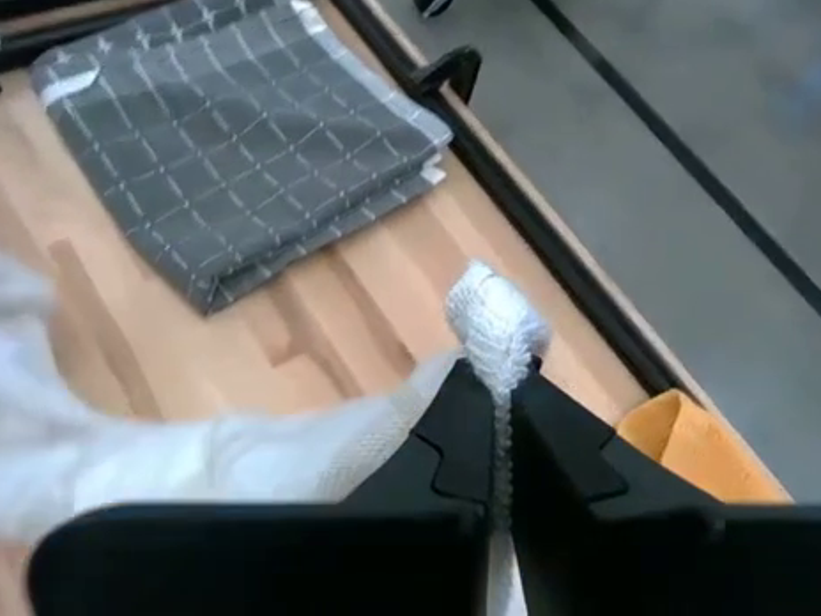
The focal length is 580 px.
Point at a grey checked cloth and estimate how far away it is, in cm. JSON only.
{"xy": [252, 147], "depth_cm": 45.7}
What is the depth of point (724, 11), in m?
2.028
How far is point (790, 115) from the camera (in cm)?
186.5
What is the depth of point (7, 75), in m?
0.448
